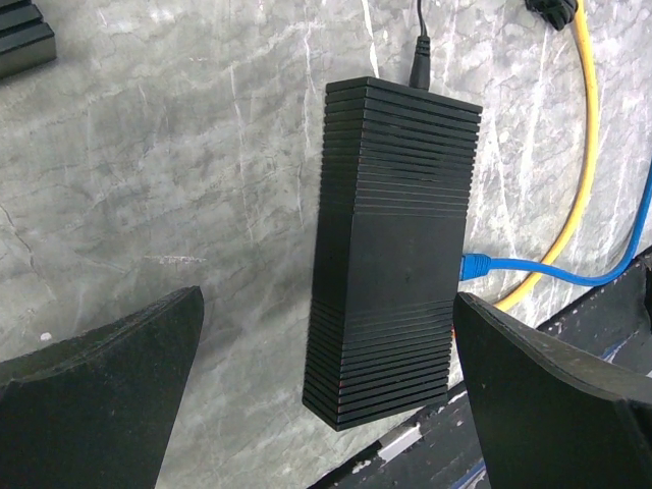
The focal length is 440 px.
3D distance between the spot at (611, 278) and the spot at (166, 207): 12.4 in
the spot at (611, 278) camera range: 12.4 in
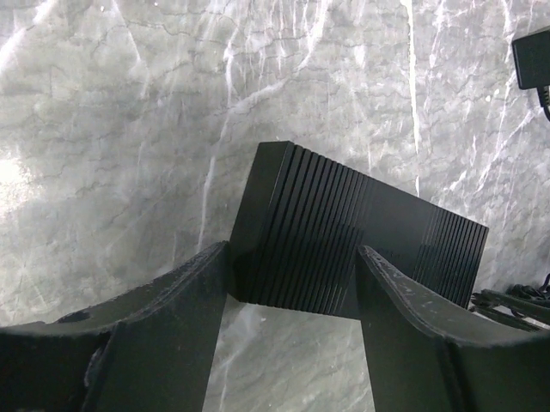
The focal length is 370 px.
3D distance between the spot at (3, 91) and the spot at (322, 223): 4.8 in
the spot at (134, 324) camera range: 2.9 in
